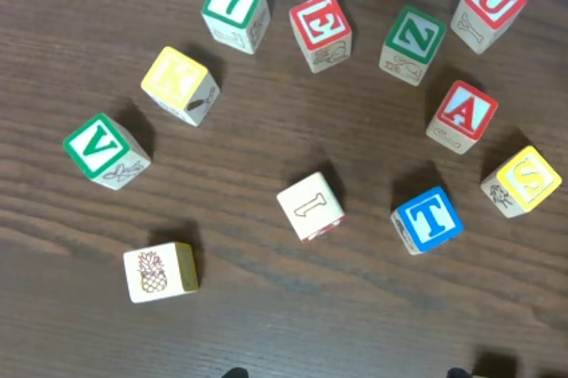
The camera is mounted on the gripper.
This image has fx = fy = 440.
[request] Which way must the camera pan, right or left, for the pineapple block near (159, 265) to leave the frame without ever passing the middle?
[reply] right
[request] Turning the picture 90 degrees anticlockwise into portrait, which half would hold the pineapple block near (159, 265), the top or bottom?
[reply] bottom
[request] After spinning the image half a turn, is the yellow block near (174, 78) on the right-hand side?
[reply] yes
[request] To push the yellow block near (174, 78) off the nearer of the photo's left and right edges, which side of it do I poke, right or left?
[reply] right
[request] If the screen darkens row by row starting at the bottom, which of the yellow block near (174, 78) or the pineapple block near (159, 265) goes dark first?
[reply] the pineapple block
[request] If the gripper ignored the item closer to the image's top edge, which of the yellow block near (174, 78) or the pineapple block near (159, 265) would it pick?
[reply] the pineapple block
